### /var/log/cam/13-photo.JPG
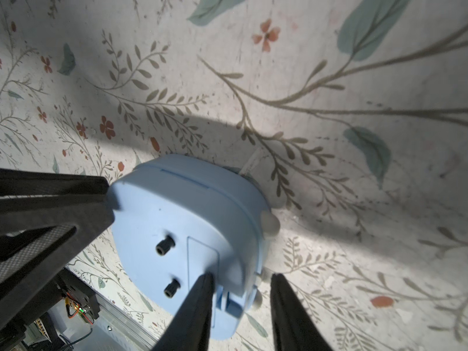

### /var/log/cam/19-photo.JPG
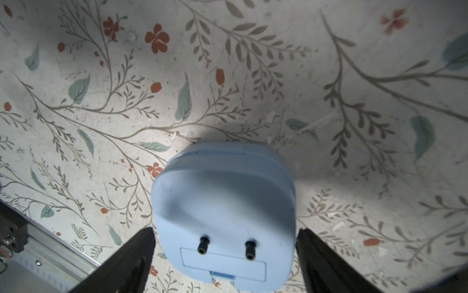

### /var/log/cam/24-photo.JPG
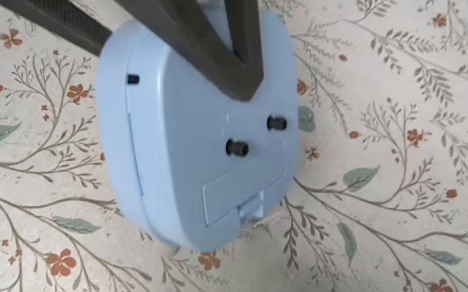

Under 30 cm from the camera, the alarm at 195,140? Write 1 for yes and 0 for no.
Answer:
1
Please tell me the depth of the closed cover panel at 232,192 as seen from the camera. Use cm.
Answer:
Depth: 16 cm.
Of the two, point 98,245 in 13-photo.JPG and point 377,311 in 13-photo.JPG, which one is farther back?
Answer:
Point 98,245 in 13-photo.JPG.
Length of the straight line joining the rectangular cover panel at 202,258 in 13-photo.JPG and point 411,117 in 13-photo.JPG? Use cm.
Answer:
Roughly 10 cm.
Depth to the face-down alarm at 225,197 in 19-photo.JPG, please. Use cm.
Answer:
9 cm.
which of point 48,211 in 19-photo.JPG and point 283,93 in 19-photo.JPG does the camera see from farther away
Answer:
Point 48,211 in 19-photo.JPG is further.
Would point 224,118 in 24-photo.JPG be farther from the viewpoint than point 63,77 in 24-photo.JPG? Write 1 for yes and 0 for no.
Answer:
0
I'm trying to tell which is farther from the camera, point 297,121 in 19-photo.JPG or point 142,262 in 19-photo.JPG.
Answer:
Point 297,121 in 19-photo.JPG is deeper.
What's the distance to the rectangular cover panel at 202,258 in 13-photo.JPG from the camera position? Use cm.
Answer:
Somewhere near 9 cm.
